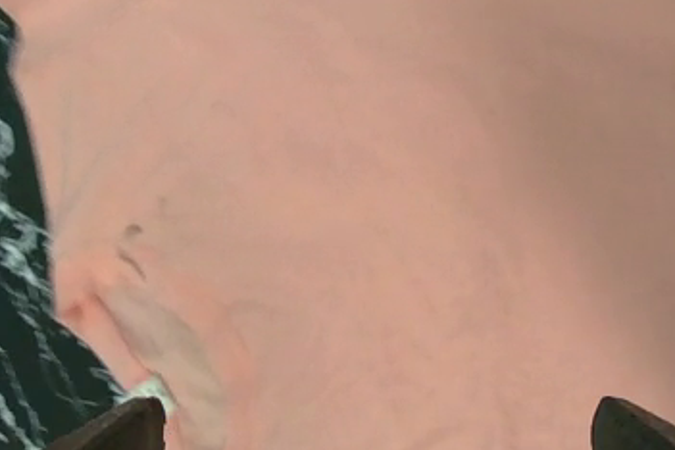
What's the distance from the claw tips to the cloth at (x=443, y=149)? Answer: That's about 23.8 cm.
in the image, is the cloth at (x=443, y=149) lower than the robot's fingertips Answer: No.
